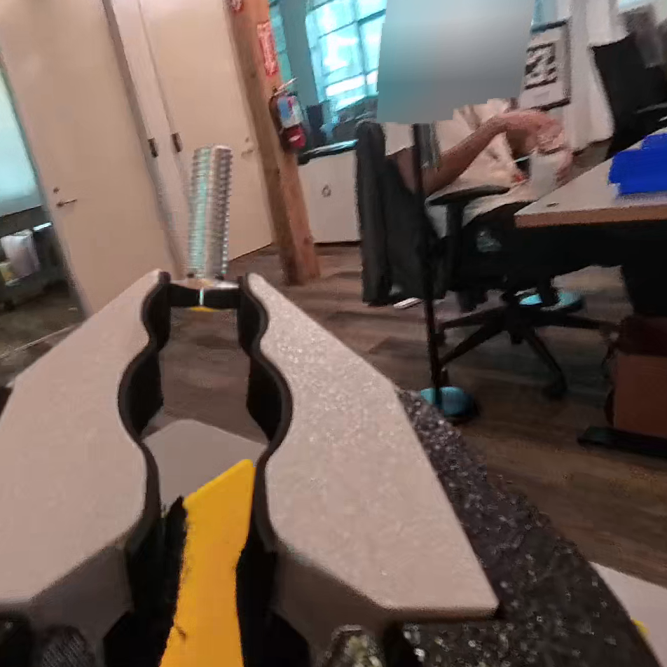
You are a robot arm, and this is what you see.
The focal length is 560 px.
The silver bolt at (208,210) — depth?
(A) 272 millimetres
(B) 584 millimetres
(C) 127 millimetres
C
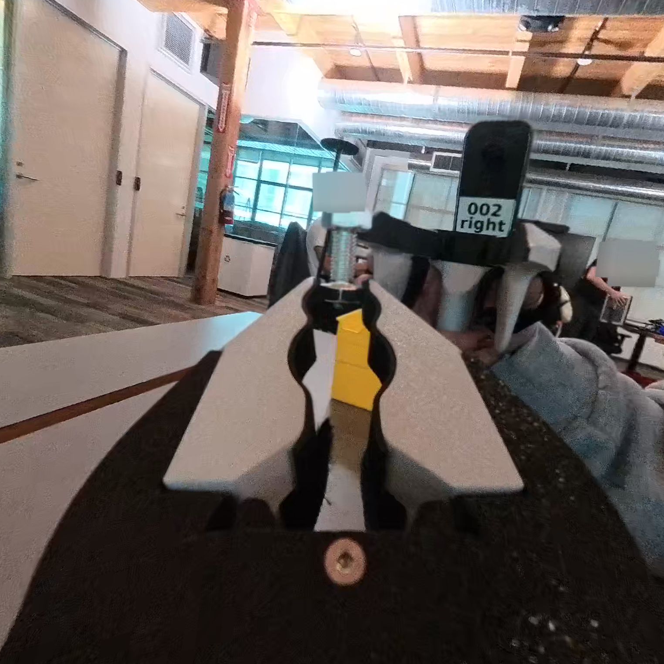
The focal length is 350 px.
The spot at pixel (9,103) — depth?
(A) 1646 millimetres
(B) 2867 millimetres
B
